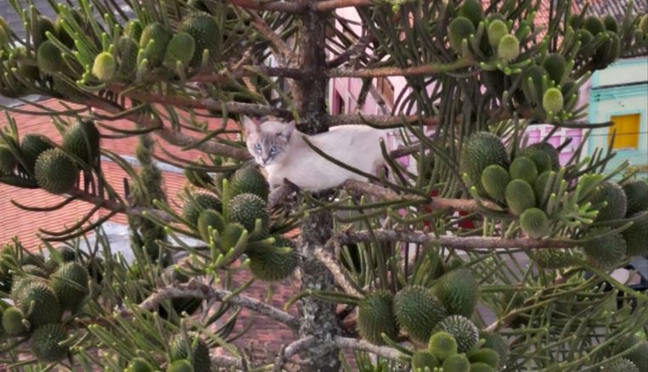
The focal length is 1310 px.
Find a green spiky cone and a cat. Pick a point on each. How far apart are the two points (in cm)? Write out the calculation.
Green spiky cone: at (481, 156), depth ≈ 272.1 cm
Cat: at (306, 160), depth ≈ 333.7 cm
Offset across the image ≈ 37.4 cm
Depth offset = 333.7 − 272.1 = 61.6 cm
Straight-line distance = √(offset across the image² + depth offset²) = √(37.4² + 61.6²) = 72.1 cm
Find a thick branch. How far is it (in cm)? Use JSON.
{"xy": [449, 240], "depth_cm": 311.6}
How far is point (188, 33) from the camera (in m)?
2.914
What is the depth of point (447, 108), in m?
3.055
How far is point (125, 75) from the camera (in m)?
2.860
